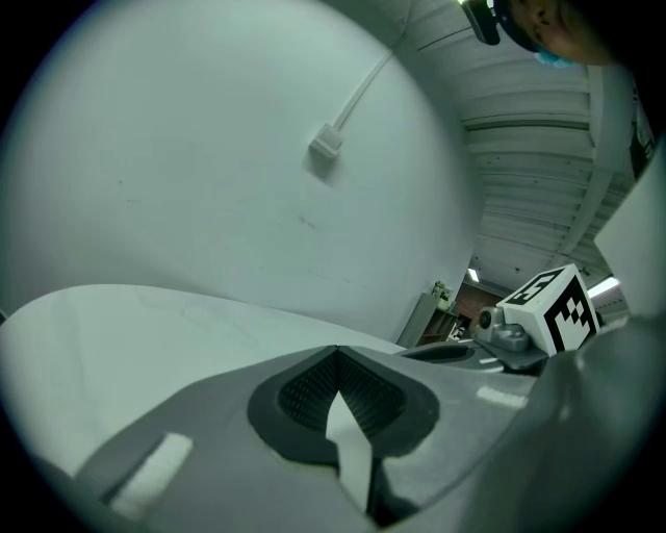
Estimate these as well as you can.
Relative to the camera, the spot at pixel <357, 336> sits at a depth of 22.9 in.
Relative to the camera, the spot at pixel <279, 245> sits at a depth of 18.4 in.
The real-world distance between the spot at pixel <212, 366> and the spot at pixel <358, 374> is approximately 10.7 in.
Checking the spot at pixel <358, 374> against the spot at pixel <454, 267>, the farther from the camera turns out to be the spot at pixel <454, 267>.
